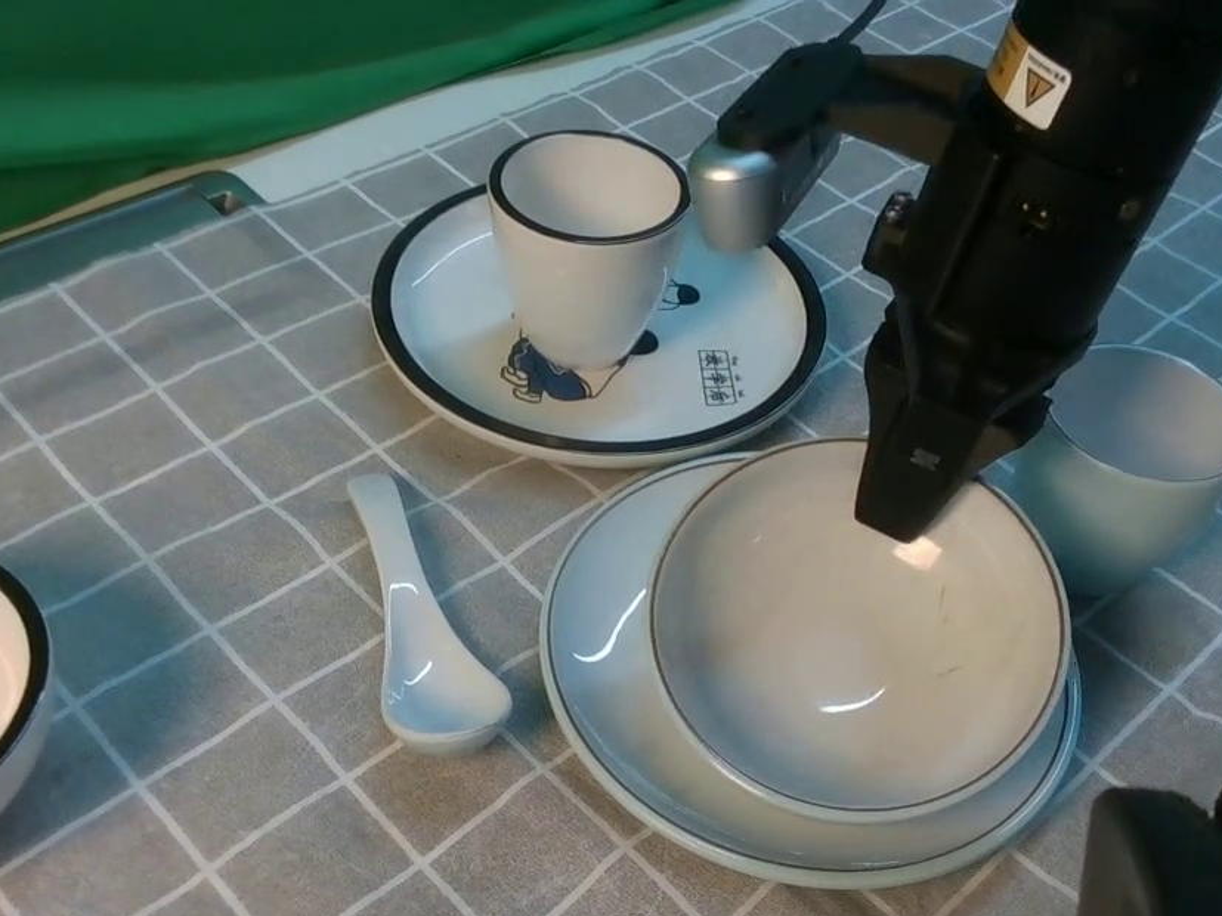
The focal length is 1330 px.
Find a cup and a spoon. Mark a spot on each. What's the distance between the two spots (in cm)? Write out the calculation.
Cup: at (591, 197), depth ≈ 52.7 cm
Spoon: at (441, 696), depth ≈ 43.3 cm
Difference in the image plane ≈ 19.2 cm
Depth difference = 52.7 - 43.3 = 9.4 cm
Total distance = √(difference in the image plane² + depth difference²) = √(19.2² + 9.4²) = 21.4 cm
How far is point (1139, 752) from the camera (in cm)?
45.9
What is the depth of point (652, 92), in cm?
71.8
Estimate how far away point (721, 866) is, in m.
0.41
